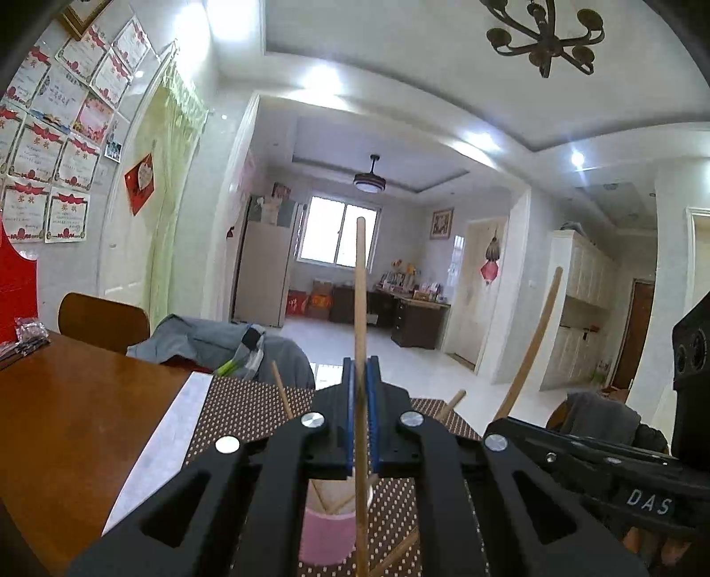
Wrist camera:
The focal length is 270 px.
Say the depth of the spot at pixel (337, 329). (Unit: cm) 353 centimetres.
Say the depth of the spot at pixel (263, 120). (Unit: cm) 211 centimetres.
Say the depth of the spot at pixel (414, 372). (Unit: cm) 253 centimetres.
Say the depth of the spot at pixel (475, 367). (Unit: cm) 273 centimetres.
